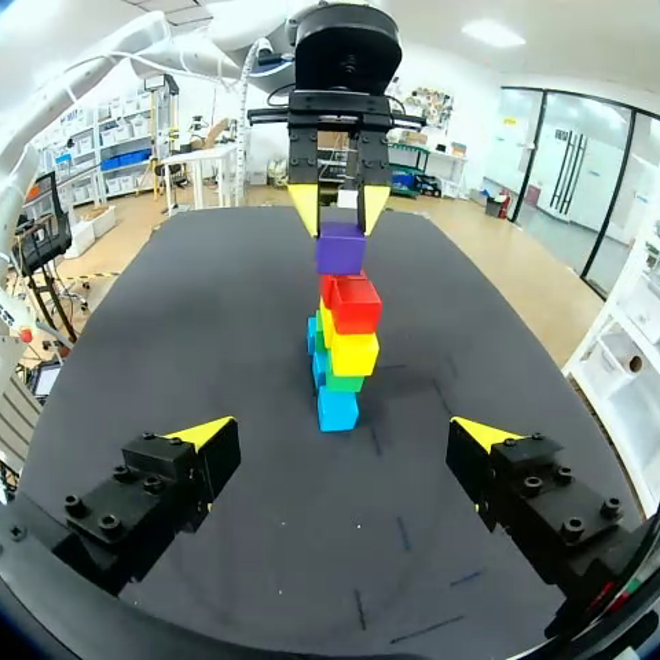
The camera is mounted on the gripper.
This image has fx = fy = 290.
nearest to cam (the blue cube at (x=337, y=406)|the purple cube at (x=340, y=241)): purple cube
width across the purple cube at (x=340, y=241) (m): 0.031
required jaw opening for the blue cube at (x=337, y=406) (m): 0.033
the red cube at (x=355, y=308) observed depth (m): 0.201
